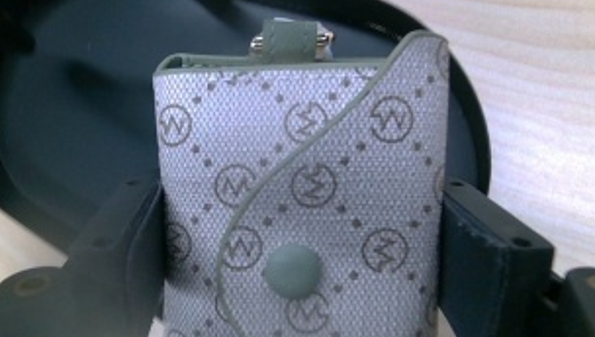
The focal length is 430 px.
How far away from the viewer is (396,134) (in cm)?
7.8

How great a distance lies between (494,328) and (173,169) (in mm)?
62

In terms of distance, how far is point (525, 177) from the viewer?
0.166 m

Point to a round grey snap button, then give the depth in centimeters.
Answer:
(292, 269), 7.8 centimeters

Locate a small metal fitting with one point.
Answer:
(323, 40)

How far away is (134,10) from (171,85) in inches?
7.17

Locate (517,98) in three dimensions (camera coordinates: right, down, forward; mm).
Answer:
(83, -26, 171)

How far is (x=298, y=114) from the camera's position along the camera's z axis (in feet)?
0.256

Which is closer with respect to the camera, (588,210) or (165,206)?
(165,206)

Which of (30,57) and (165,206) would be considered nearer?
(165,206)

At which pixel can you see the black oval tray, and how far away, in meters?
[36, 116], 0.246 meters

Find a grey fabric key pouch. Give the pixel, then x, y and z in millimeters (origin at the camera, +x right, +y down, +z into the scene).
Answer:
[302, 224], at (1, 10, 79)

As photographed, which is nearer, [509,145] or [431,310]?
[431,310]

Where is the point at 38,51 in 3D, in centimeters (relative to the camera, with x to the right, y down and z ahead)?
(-16.3, -7.4, 25.1)

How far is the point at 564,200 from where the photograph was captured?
0.531ft

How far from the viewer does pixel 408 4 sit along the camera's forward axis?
0.616 feet

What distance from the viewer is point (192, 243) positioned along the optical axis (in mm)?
81

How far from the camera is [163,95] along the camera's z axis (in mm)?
79

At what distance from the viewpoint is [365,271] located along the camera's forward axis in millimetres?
80

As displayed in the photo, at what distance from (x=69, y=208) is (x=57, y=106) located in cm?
6.3

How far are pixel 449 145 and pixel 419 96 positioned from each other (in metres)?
0.104
